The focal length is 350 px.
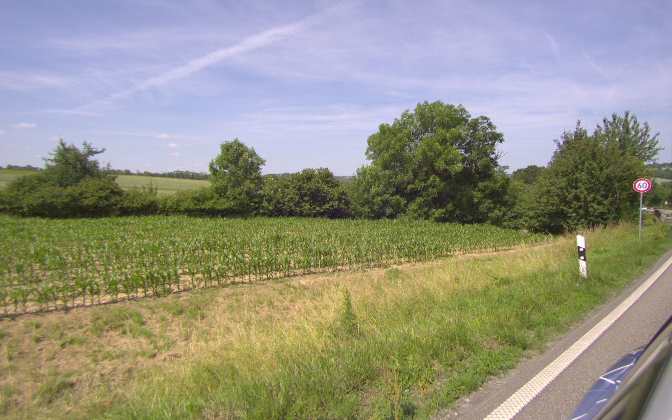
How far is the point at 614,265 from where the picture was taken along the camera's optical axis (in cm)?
800

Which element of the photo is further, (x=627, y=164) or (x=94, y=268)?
(x=627, y=164)

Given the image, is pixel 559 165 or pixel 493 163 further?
pixel 493 163

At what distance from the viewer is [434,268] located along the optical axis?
40.7ft

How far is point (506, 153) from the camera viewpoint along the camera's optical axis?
111ft

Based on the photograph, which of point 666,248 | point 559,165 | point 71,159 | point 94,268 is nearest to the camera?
point 94,268

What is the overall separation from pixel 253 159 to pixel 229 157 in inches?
78.3

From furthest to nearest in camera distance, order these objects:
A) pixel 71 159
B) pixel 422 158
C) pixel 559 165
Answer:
1. pixel 422 158
2. pixel 559 165
3. pixel 71 159

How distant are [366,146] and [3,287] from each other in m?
30.0

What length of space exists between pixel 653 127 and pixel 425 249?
26.7 m

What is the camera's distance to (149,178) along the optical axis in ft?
128

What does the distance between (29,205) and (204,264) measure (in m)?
19.5

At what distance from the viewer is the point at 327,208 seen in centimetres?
2932

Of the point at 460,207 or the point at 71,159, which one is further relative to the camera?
the point at 460,207

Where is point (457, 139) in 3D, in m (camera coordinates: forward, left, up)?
(31.64, -11.47, 5.84)

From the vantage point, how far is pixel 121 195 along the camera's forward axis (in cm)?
2480

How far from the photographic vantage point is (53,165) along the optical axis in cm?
2468

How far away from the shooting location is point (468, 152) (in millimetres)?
33730

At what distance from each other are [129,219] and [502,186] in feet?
106

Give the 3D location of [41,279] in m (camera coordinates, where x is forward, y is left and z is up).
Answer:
(8.74, 7.30, -1.79)

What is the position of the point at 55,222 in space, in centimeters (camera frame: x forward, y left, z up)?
(1878, 1493, -85)

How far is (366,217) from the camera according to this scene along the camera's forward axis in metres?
31.1

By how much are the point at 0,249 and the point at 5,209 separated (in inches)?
591
